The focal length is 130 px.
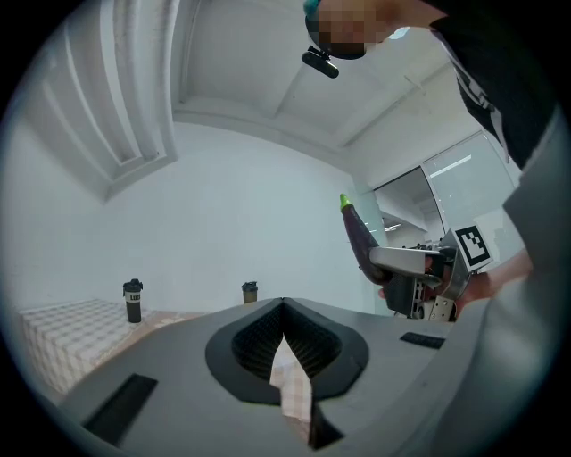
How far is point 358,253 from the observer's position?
184 mm

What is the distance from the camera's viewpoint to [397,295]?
144mm

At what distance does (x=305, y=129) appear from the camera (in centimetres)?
201.4

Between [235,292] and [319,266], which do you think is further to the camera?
[319,266]

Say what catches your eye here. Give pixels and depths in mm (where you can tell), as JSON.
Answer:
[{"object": "eggplant", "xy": [358, 237], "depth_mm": 188}, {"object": "table", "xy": [54, 330]}]

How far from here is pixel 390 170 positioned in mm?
1975

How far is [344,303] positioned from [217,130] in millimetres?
2245

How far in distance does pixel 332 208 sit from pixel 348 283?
885 mm

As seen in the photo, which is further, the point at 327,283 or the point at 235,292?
the point at 327,283

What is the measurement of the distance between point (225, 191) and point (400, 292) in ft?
3.76

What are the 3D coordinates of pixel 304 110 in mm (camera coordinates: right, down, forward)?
(299, -1994, 1819)

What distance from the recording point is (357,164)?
8.166 feet

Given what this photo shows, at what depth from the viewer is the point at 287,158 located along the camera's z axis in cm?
143.3

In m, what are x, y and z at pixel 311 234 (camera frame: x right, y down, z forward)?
(0.243, 0.056, 1.293)

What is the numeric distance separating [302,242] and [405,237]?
447.5 cm

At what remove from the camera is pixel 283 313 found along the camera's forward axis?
0.10 metres

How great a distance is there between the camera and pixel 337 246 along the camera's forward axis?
141.9cm
